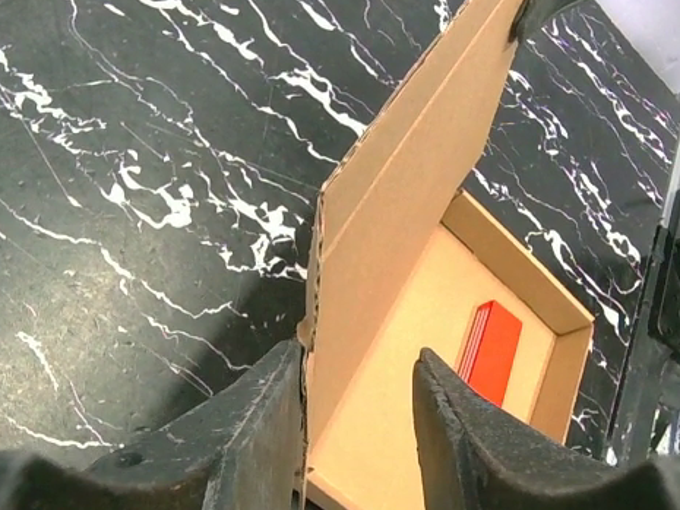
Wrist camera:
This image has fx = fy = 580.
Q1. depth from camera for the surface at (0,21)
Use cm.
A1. about 28.1 centimeters

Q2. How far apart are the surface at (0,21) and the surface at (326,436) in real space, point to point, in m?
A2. about 0.253 meters

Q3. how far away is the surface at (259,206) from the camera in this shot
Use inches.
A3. about 12.4 inches

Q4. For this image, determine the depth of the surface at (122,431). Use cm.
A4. about 24.1 centimeters

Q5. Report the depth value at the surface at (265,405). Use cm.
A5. about 10.1 centimeters

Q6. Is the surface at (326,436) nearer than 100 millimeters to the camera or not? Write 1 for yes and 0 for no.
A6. 0

